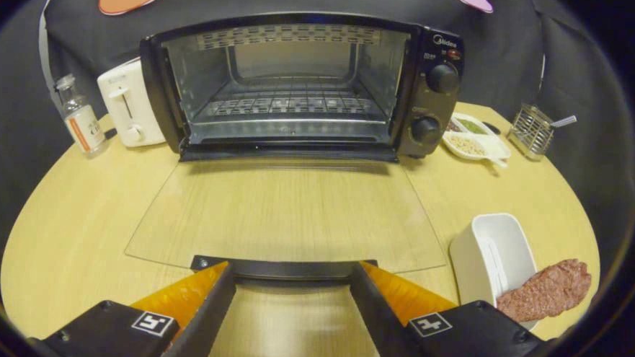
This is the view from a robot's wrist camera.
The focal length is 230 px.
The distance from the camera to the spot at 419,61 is 0.188 metres.
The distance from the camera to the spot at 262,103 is 0.325 metres.
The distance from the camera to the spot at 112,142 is 0.327 metres.
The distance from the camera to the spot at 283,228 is 0.210 metres.
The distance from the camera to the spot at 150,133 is 0.282 metres.
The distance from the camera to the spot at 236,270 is 0.146 metres.
